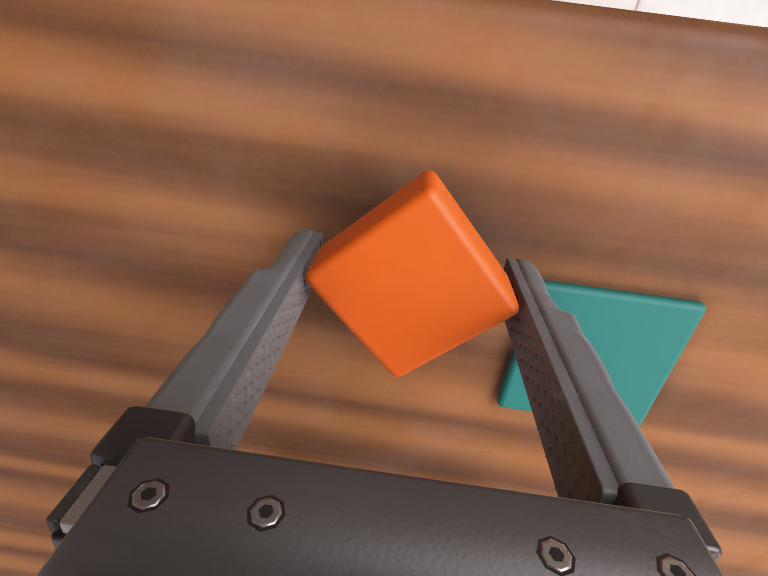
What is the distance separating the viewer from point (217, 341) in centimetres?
9.9

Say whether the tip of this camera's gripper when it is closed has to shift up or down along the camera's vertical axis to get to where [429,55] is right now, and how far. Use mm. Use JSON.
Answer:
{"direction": "up", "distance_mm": 68}

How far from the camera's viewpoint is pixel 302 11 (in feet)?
0.46

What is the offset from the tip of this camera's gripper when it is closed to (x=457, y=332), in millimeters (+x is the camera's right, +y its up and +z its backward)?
(13, -24, 31)

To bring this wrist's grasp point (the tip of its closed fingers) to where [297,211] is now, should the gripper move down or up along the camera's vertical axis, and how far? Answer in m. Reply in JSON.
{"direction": "up", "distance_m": 0.022}

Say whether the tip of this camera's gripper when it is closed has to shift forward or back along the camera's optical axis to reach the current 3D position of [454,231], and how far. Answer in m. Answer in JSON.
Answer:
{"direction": "back", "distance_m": 0.047}

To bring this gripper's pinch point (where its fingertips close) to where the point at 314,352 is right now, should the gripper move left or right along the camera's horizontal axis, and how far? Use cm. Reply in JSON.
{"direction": "left", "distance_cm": 4.4}

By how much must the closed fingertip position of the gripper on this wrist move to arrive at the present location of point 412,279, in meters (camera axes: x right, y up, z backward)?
(-0.002, -0.007, 0.038)

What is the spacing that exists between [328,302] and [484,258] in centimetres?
5.0

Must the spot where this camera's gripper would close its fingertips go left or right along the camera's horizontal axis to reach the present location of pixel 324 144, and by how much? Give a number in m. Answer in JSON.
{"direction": "left", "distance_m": 0.033}

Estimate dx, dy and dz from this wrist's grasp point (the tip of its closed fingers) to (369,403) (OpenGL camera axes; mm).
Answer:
(-18, -69, -52)

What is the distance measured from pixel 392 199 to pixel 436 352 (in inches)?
2.05

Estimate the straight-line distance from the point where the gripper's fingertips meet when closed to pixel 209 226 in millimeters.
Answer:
86

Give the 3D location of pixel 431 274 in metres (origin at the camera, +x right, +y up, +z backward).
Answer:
(0.014, 0.004, -0.128)

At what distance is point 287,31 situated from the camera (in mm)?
142

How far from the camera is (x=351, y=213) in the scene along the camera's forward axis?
0.17 m

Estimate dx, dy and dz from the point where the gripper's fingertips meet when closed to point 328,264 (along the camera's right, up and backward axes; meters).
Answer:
(-0.028, -0.002, 0.038)

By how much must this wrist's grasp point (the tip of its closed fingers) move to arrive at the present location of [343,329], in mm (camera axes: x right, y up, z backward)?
(-30, -29, -31)

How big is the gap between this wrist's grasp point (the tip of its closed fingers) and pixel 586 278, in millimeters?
74

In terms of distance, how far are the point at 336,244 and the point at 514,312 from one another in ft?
0.20
